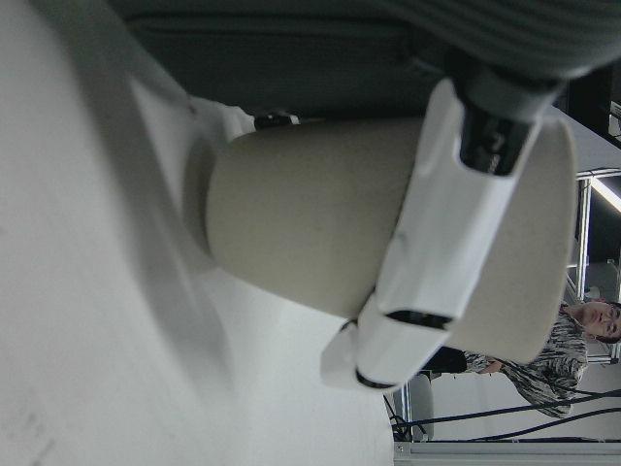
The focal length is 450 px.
1. dist the spot at pixel 550,447 to the cup at 291,223?
66.7 centimetres
2. dist the spot at pixel 408,99 to the spot at pixel 300,133?
3.4 centimetres
3. dist the spot at pixel 245,241 to the spot at pixel 59,170?
4.8 centimetres
4. dist the spot at pixel 347,282 to the spot at pixel 330,425?
24.0 centimetres
5. Estimate the camera's range to the spot at pixel 330,425.
31.5 centimetres
